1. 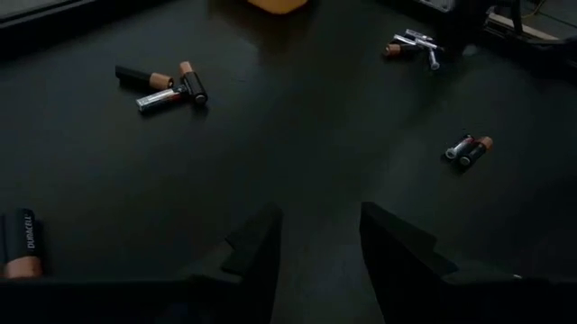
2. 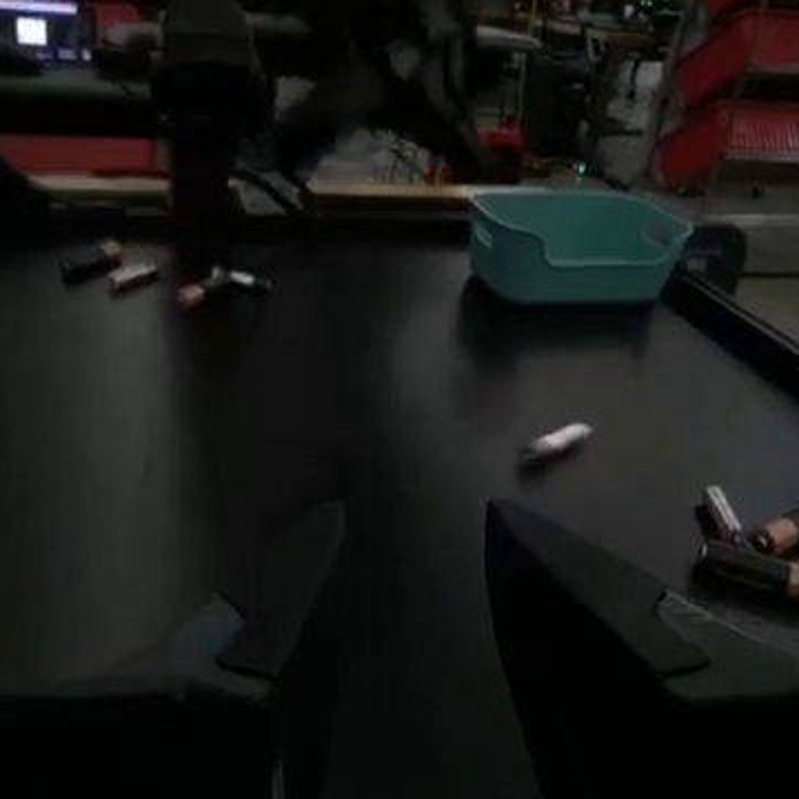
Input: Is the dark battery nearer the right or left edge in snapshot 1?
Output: Left
